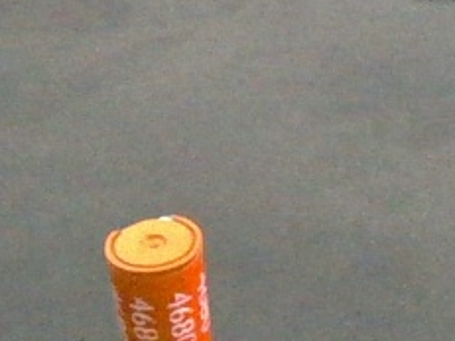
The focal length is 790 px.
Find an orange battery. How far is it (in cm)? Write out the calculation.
Position in the image: (160, 306)
Endpoints: (118, 314), (207, 299)
Size in pixels = sqrt((207 - 118)**2 + (314 - 299)**2) = 90 px
Actual size ~ 4.2 cm
Distance = focal length * actual size / size in pixels = 790 * 4.2 / 90 = 36.9 cm
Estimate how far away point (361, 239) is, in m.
0.521
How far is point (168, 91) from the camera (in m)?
0.733
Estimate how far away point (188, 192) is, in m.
0.572
